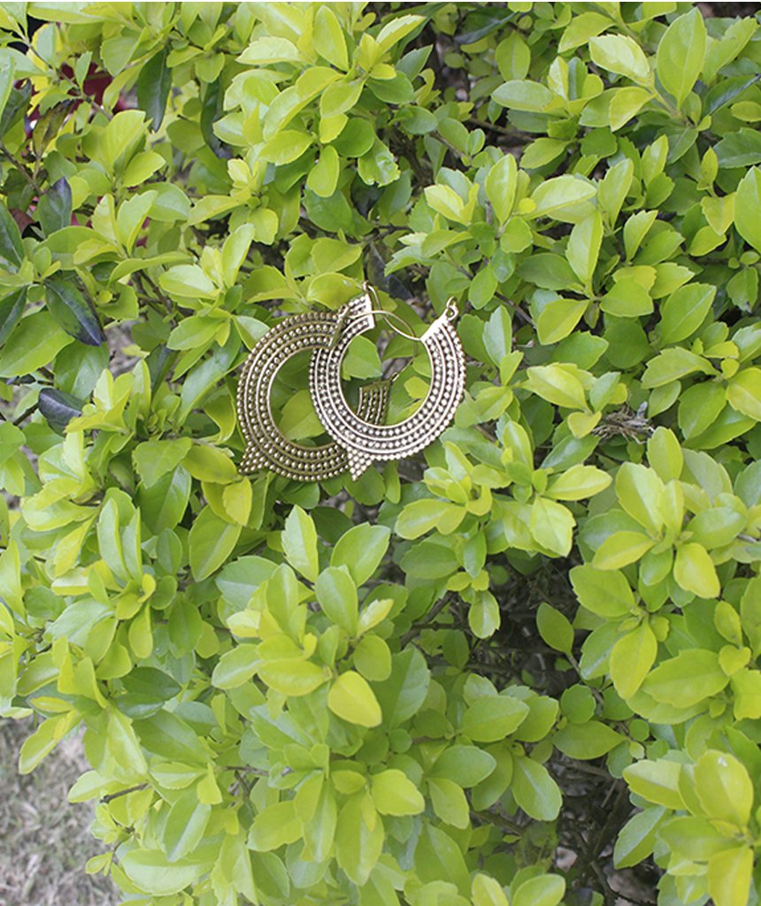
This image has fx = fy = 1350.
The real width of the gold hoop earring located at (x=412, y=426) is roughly 2.0 in.
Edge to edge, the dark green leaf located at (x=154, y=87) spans 0.4 in.
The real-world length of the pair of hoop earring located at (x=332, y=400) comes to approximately 2.8 in.
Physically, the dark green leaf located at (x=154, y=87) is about 1.1 in in length.
